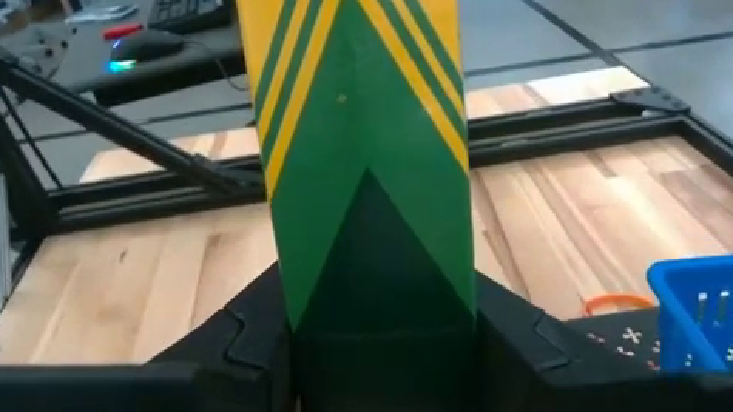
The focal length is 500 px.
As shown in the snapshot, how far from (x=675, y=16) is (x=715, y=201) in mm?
3144

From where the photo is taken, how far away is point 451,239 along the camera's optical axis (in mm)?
75

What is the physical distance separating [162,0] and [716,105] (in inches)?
88.34

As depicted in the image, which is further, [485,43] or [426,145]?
[485,43]

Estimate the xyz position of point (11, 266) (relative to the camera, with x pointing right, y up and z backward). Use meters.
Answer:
(-0.380, -0.065, -0.508)

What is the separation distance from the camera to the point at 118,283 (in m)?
0.47

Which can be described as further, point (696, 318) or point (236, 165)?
point (236, 165)

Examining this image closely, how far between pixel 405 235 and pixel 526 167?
0.51 meters

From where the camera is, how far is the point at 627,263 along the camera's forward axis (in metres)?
0.44

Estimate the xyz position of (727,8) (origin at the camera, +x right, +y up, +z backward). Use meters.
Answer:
(2.104, 1.157, -3.007)

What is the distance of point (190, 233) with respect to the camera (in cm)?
52.5

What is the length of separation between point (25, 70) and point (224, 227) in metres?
0.24

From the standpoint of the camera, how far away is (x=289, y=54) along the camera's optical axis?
0.07 m

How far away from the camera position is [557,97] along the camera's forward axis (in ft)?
2.16

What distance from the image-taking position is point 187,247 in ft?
1.66

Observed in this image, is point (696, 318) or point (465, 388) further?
point (696, 318)

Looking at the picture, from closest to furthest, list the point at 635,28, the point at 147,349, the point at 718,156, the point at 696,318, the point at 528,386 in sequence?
the point at 528,386, the point at 696,318, the point at 147,349, the point at 718,156, the point at 635,28

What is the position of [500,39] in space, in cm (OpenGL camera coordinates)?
(80.1, 100.1, -301.7)

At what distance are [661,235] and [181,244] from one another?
453 mm

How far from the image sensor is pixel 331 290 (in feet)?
0.25

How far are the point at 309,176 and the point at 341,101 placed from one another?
0.038 ft

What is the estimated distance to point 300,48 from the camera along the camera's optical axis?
6.8 cm

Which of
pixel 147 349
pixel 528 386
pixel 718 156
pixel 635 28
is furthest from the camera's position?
pixel 635 28
